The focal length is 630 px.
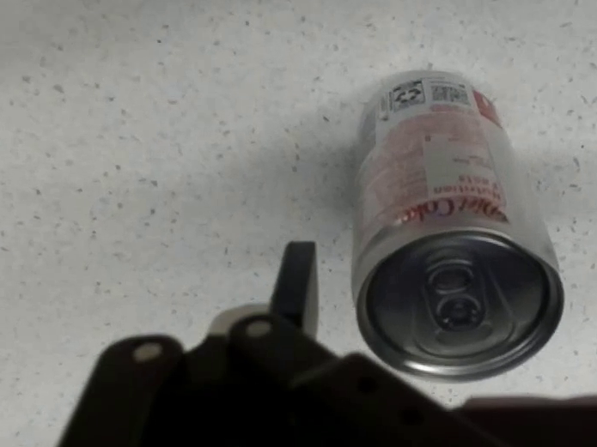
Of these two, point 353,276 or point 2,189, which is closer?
point 353,276

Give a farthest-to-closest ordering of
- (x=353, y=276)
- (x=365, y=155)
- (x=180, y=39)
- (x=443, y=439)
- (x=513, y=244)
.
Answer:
(x=180, y=39) > (x=365, y=155) > (x=353, y=276) > (x=513, y=244) > (x=443, y=439)

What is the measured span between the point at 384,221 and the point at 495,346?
47 millimetres

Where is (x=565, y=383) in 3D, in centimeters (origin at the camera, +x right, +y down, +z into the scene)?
(14.0, 8.4, 31.9)

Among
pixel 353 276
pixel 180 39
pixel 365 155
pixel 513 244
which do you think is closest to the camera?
pixel 513 244

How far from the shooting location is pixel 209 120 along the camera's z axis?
0.25 m

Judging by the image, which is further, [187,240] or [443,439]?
[187,240]

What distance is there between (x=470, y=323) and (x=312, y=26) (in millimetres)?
125

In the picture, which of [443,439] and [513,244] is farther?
[513,244]

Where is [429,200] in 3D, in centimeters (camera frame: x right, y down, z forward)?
(3.4, -0.6, 15.9)

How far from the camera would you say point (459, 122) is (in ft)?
0.63

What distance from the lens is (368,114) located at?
0.761ft

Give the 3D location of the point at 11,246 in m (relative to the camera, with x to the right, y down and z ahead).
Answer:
(-0.128, 0.010, 0.300)

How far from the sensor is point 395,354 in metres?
0.17

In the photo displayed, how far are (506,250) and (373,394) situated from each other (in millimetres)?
77

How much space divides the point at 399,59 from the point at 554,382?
195mm

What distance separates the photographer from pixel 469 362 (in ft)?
0.57

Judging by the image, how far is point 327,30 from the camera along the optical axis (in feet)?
0.75

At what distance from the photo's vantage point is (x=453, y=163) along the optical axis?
0.17 metres

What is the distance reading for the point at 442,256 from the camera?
0.16 meters

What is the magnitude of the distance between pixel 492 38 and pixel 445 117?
5.4 cm

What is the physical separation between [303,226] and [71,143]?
101 millimetres

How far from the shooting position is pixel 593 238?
26.8 centimetres
